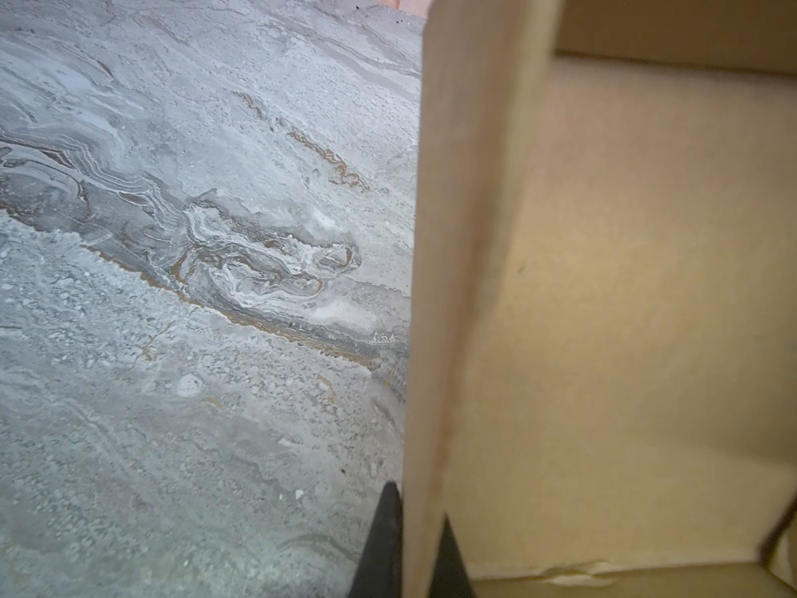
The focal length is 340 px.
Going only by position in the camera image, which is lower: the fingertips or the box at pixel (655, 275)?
The fingertips.
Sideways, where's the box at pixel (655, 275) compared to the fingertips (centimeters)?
Right by 8.6 centimeters.
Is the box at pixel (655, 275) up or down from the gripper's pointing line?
Up.
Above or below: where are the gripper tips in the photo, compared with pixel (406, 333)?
Below.
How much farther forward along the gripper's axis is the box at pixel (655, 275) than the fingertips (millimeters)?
Roughly 47 millimeters.
